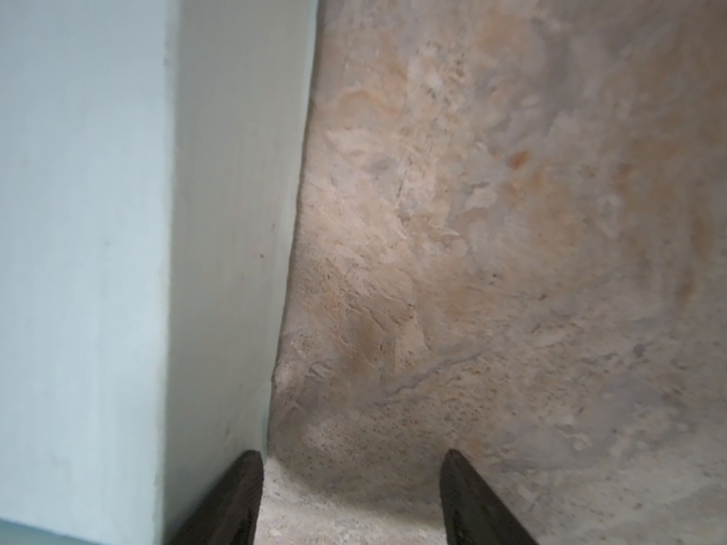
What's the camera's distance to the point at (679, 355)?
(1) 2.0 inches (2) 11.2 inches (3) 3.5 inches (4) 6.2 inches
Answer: (3)
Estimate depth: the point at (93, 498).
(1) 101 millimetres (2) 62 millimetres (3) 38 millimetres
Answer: (2)
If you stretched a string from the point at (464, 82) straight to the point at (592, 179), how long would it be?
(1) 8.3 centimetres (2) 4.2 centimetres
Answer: (2)
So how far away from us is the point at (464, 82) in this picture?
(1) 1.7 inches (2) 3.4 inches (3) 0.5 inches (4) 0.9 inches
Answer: (2)
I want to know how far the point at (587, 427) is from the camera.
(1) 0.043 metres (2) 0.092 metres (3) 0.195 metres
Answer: (2)
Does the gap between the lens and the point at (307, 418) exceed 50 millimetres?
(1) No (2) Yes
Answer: (2)
